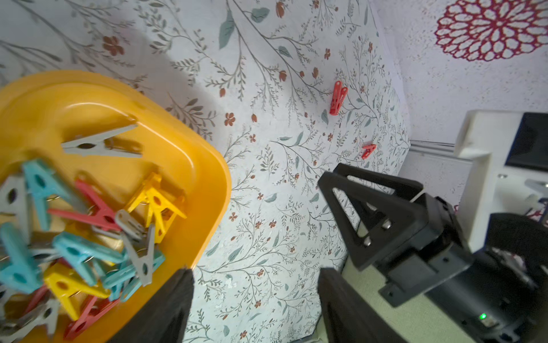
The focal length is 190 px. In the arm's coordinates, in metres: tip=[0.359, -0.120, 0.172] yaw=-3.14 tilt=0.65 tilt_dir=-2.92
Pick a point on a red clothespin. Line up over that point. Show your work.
Red clothespin: pixel (339, 93)
Where the gripper would land: (173, 176)
Error right in the image ≈ 0.308 m
Error up in the image ≈ 0.088 m
Image right, in the arm's axes = (cos(yaw), sin(yaw)) = (cos(-3.14), sin(-3.14)) = (-1.000, -0.002)
Image up, in the arm's axes = (-sin(yaw), cos(yaw)) = (0.002, -1.000)
Move = error right * image right + error up * image up = 0.308 * (-1.000, -0.002) + 0.088 * (0.002, -1.000) = (-0.308, -0.089) m
Target = tip + move = (0.359, -0.120) + (-0.308, -0.089) = (0.051, -0.209) m
Distance to move = sqrt((-0.308)^2 + (-0.089)^2) = 0.321 m
Lined up already (within 0.02 m)? 0.321 >= 0.02, so no
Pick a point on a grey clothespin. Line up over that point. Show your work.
Grey clothespin: pixel (90, 145)
Where the gripper would land: (173, 176)
Error right in the image ≈ -0.064 m
Error up in the image ≈ 0.044 m
Image right, in the arm's axes = (cos(yaw), sin(yaw)) = (cos(-3.14), sin(-3.14)) = (-1.000, -0.002)
Image up, in the arm's axes = (-sin(yaw), cos(yaw)) = (0.002, -1.000)
Move = error right * image right + error up * image up = -0.064 * (-1.000, -0.002) + 0.044 * (0.002, -1.000) = (0.064, -0.044) m
Target = tip + move = (0.359, -0.120) + (0.064, -0.044) = (0.423, -0.164) m
Distance to move = sqrt(0.064^2 + (-0.044)^2) = 0.078 m
Lined up already (within 0.02 m)? 0.078 >= 0.02, so no
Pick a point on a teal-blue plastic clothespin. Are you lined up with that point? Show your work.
Teal-blue plastic clothespin: pixel (46, 185)
Where the gripper would land: (173, 176)
Error right in the image ≈ -0.097 m
Error up in the image ≈ 0.018 m (measured parallel to the ground, though from here the point appears below the landing spot)
Image right, in the arm's axes = (cos(yaw), sin(yaw)) = (cos(-3.14), sin(-3.14)) = (-1.000, -0.002)
Image up, in the arm's axes = (-sin(yaw), cos(yaw)) = (0.002, -1.000)
Move = error right * image right + error up * image up = -0.097 * (-1.000, -0.002) + 0.018 * (0.002, -1.000) = (0.097, -0.018) m
Target = tip + move = (0.359, -0.120) + (0.097, -0.018) = (0.456, -0.138) m
Distance to move = sqrt(0.097^2 + (-0.018)^2) = 0.099 m
Lined up (within 0.02 m)? 0.099 >= 0.02, so no
